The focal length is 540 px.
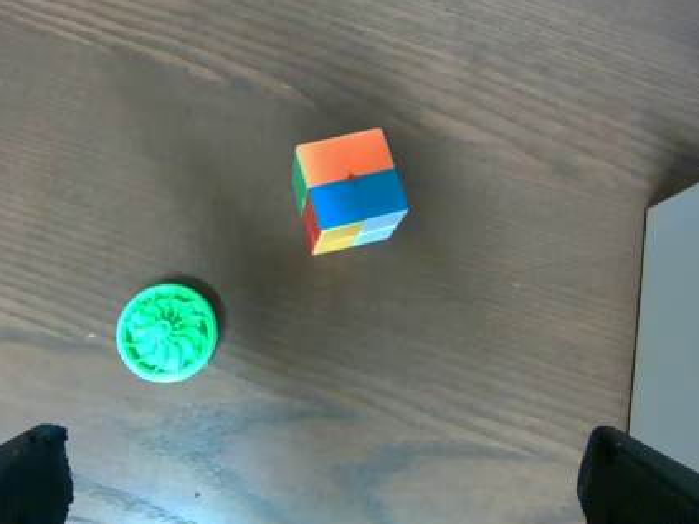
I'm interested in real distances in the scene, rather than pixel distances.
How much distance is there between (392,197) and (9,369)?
0.743 ft

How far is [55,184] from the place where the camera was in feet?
1.009

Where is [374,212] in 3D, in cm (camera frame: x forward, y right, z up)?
(28.1, 1.3, 2.6)

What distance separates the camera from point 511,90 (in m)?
0.374

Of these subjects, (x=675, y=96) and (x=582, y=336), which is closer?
(x=582, y=336)

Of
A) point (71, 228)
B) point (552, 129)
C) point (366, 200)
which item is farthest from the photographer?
point (552, 129)

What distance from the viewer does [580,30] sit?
0.396 metres

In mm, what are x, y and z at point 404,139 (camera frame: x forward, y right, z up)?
(351, 35, 79)

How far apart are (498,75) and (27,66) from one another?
12.13 inches

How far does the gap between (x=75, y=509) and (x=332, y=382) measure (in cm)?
15.0

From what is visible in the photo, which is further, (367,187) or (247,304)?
(247,304)

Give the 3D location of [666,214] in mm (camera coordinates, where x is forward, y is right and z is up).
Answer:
(340, 195, 29)

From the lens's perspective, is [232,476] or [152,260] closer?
[232,476]

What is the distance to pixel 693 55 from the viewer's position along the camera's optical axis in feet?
1.332

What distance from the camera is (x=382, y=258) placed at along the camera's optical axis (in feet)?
1.078

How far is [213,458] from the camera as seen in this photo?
0.934 feet

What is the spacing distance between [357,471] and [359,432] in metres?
0.021

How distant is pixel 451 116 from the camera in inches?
14.22

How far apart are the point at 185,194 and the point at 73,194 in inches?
2.58

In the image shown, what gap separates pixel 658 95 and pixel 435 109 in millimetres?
166

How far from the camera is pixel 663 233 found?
33.9 centimetres

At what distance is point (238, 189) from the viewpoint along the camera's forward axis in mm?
325

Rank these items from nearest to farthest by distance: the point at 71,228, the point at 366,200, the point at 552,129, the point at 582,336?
the point at 366,200 < the point at 71,228 < the point at 582,336 < the point at 552,129
